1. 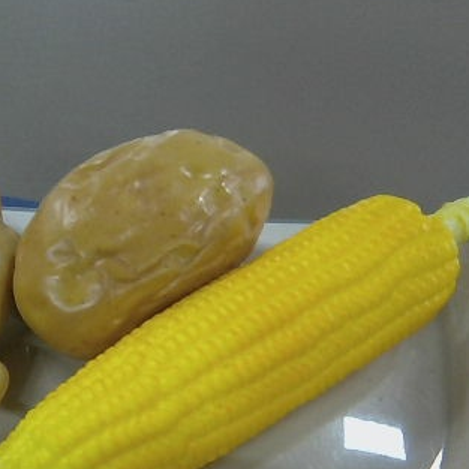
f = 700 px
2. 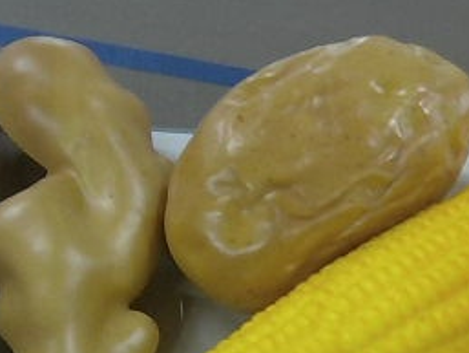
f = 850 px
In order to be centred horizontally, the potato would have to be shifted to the left.
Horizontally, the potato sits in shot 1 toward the left.
